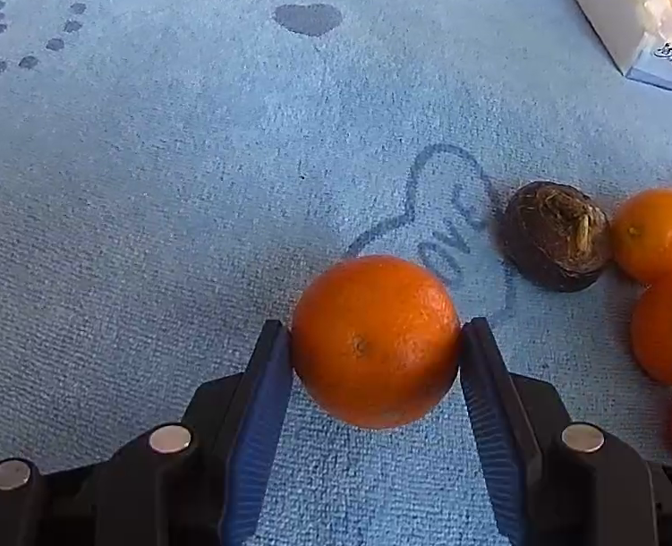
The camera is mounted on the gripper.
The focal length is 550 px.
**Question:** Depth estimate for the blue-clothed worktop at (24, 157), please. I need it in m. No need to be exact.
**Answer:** Approximately 0.16 m.

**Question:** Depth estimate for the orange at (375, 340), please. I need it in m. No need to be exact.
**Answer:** Approximately 0.11 m.

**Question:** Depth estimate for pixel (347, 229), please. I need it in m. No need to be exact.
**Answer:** Approximately 0.17 m.

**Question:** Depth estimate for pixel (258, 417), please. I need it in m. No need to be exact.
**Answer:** Approximately 0.09 m.

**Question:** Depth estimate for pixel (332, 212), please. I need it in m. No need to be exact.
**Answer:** Approximately 0.18 m.

